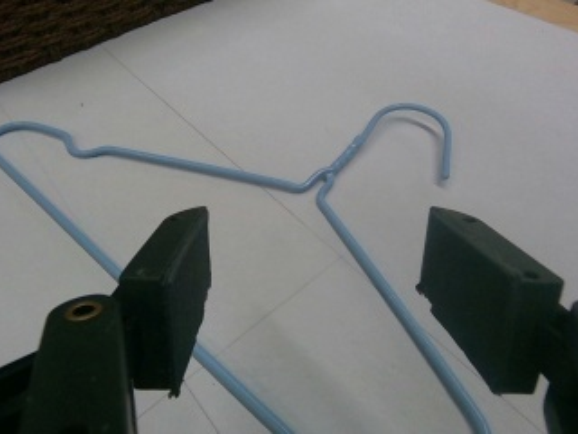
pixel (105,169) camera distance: 0.240 meters
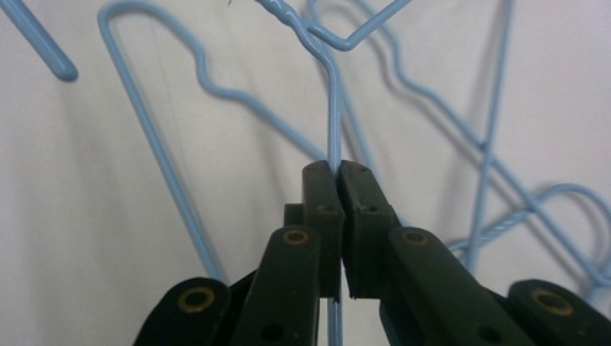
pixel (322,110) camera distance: 0.171 meters
